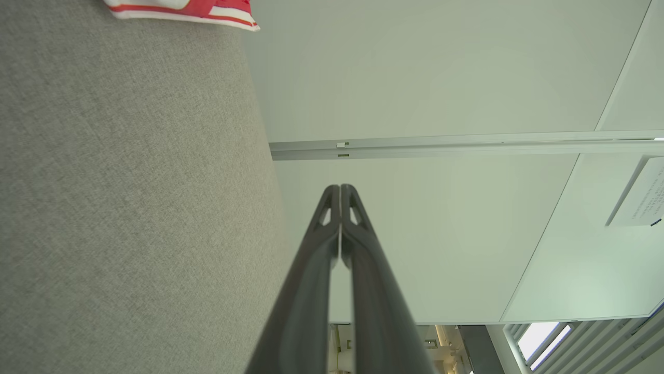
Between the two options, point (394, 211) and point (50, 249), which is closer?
point (50, 249)

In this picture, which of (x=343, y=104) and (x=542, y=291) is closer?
(x=343, y=104)

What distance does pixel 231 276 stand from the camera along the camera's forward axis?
0.931 ft

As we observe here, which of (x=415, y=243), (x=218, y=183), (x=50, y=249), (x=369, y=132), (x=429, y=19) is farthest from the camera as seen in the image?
(x=415, y=243)

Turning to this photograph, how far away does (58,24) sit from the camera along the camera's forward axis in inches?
4.47

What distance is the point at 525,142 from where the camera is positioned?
0.61m

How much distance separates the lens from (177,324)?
0.20 meters

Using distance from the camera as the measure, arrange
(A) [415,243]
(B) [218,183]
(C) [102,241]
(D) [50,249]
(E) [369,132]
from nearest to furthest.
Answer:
(D) [50,249]
(C) [102,241]
(B) [218,183]
(E) [369,132]
(A) [415,243]

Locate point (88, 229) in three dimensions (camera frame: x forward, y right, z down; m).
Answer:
(0.131, -0.131, 0.027)

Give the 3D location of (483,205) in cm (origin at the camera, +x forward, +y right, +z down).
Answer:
(73.7, 44.4, 7.7)

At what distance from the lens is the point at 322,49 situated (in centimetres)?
56.3

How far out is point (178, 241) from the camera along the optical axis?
0.20 meters

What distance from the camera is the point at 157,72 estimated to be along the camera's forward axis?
0.590 ft

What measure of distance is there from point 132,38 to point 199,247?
0.558ft

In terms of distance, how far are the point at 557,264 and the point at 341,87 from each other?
0.95 meters

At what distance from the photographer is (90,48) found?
0.13m

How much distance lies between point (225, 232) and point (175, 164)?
10.3 cm

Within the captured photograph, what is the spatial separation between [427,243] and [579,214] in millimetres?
460

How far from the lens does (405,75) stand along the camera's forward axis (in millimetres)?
550

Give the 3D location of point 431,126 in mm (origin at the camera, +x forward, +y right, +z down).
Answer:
(611, 239, -129)

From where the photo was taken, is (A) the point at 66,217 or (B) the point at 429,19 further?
(B) the point at 429,19

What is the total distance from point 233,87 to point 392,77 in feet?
1.22

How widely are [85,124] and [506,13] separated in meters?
0.68
